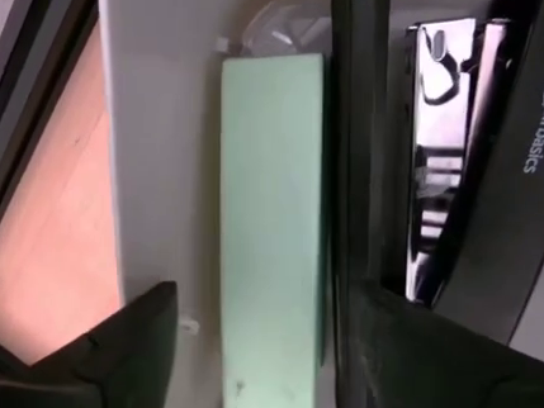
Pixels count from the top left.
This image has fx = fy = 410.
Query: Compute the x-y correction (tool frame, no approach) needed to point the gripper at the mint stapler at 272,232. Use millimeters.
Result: right: 3 mm, up: 16 mm
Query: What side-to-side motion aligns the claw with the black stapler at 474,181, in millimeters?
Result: right: 56 mm
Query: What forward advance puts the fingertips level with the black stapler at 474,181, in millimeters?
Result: roughly 8 mm
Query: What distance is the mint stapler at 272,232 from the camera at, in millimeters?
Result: roughly 109 mm
